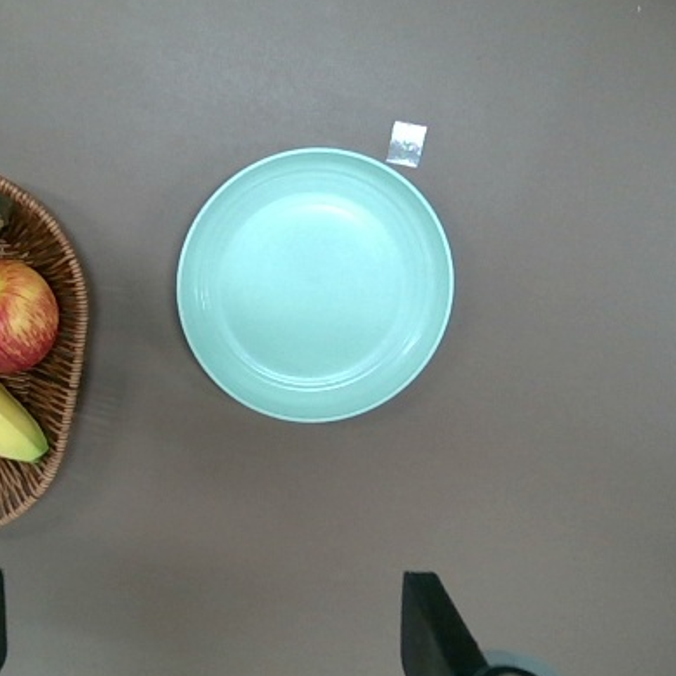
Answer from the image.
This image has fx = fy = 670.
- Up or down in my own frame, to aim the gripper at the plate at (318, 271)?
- up
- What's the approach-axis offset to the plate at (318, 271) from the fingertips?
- 34.1 centimeters
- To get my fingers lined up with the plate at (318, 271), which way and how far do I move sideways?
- right: 6.1 centimeters
